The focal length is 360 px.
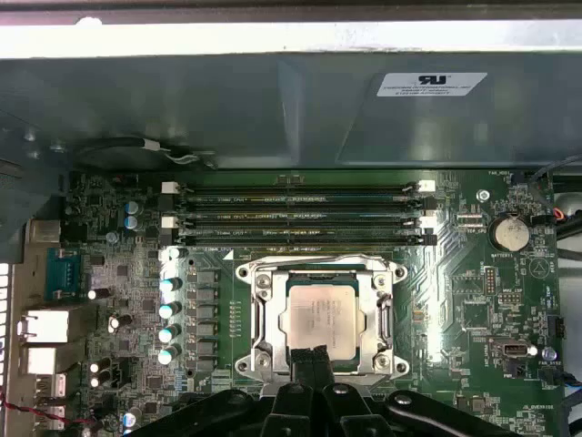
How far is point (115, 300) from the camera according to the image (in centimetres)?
21.9

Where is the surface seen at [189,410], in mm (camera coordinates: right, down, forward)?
(-28, 53, 101)

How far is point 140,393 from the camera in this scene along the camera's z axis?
21.4 centimetres

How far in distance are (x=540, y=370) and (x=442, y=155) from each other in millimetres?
142

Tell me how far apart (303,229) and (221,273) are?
2.20 inches

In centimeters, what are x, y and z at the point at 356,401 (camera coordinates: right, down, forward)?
(1.9, 5.2, 10.4)

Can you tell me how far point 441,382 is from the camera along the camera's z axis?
212 mm

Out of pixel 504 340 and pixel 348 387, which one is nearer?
pixel 348 387

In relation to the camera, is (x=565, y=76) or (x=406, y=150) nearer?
(x=565, y=76)

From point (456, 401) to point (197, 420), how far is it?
176mm

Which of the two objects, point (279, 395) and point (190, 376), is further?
point (190, 376)

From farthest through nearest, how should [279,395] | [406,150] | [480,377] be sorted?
[480,377], [406,150], [279,395]

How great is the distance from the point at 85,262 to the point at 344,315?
0.161 m

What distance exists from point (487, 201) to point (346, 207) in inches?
3.44

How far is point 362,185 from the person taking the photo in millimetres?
223

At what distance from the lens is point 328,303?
209 mm

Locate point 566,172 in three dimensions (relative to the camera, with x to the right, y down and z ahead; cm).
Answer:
(17.7, -3.2, 22.7)

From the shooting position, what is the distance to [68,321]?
0.631 ft

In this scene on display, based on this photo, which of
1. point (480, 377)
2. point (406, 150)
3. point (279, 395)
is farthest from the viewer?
point (480, 377)

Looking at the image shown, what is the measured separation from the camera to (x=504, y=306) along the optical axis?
0.214 meters

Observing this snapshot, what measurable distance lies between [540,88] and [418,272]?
12.3cm

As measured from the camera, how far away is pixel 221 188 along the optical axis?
0.731 ft

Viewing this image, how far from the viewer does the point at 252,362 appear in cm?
21.0
